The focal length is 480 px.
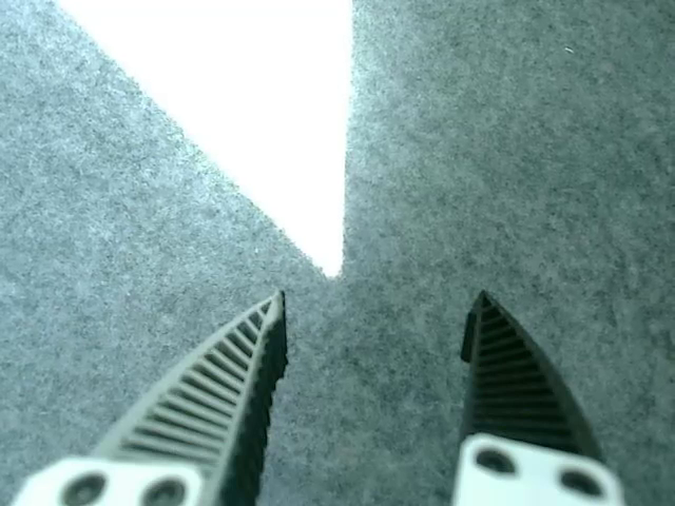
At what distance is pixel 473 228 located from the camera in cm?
25.3

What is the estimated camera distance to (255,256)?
230 mm

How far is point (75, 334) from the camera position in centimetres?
21.0

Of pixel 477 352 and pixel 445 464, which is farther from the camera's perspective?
pixel 445 464

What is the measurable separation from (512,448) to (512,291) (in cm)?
18.5

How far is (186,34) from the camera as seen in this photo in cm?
24.9

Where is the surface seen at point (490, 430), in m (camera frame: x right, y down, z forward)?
(0.028, 0.032, 0.086)

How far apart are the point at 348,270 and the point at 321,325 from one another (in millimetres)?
31

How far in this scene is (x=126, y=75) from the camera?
23.9 centimetres

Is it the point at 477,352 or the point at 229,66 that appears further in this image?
the point at 229,66

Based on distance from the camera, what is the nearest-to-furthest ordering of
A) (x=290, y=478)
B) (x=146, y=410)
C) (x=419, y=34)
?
(x=146, y=410) → (x=290, y=478) → (x=419, y=34)

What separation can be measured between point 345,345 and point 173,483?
0.524 feet

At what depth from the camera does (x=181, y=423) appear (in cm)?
8.7

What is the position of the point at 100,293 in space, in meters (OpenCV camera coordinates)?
(-0.106, 0.017, 0.215)

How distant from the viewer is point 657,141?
0.285 metres

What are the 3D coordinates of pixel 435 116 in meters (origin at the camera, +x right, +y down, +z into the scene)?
(0.055, -0.077, 0.265)

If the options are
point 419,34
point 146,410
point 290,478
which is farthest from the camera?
point 419,34

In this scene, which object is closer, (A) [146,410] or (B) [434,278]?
(A) [146,410]

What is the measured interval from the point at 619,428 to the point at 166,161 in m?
0.263

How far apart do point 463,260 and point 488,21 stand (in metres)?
0.148

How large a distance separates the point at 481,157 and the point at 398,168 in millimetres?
49

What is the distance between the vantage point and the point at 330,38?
0.263 metres

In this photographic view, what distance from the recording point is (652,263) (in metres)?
0.266
